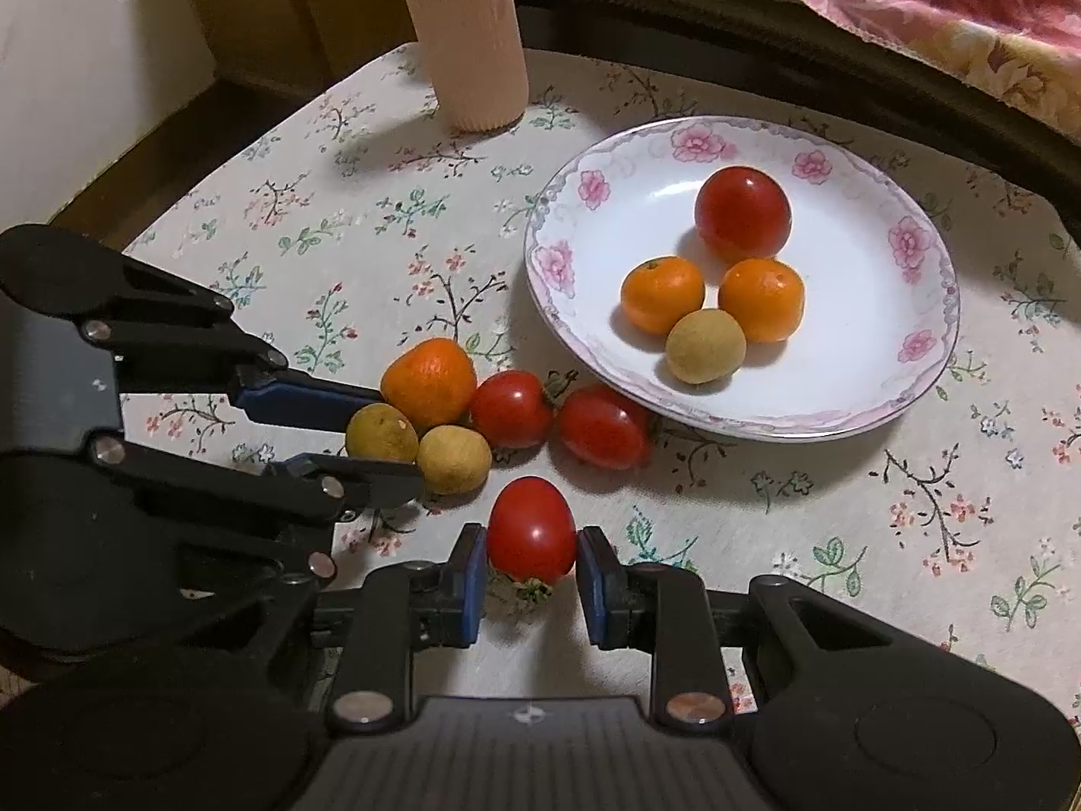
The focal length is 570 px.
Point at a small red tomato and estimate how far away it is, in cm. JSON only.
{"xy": [529, 540], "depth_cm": 13.6}
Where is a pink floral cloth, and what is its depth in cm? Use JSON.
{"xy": [934, 2], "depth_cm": 16.0}
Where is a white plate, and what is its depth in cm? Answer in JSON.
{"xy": [871, 345], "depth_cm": 19.8}
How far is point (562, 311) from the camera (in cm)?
20.3
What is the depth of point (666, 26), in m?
0.276
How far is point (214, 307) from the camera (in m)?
0.157
